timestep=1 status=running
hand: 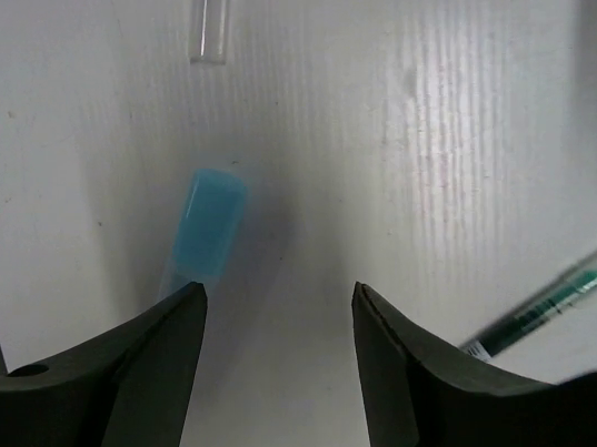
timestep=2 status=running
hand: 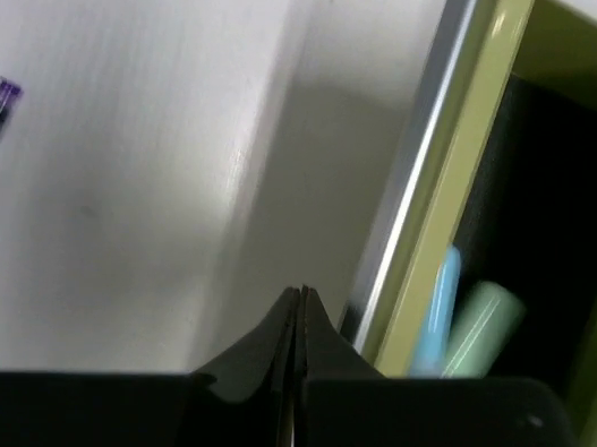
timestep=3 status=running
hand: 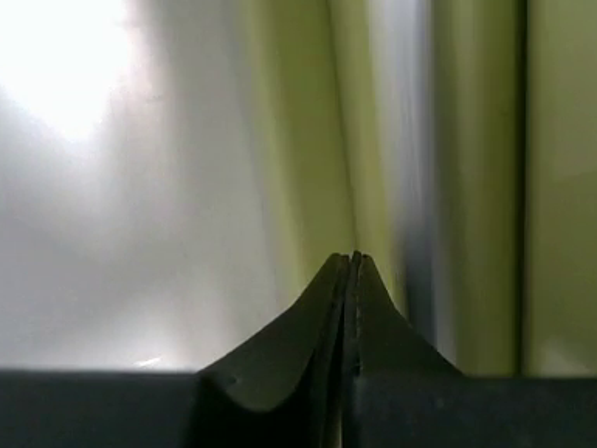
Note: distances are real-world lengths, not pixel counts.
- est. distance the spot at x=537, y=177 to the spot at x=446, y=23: 30 mm
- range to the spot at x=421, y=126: 100 mm
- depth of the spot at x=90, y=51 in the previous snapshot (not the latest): 227 mm
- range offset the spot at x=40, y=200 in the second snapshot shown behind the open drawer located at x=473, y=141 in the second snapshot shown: 113 mm
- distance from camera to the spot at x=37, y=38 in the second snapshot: 222 mm
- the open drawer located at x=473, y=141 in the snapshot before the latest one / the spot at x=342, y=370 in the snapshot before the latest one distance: 73 mm
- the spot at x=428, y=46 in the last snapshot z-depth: 93 mm
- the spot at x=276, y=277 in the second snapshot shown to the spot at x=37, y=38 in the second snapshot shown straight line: 169 mm
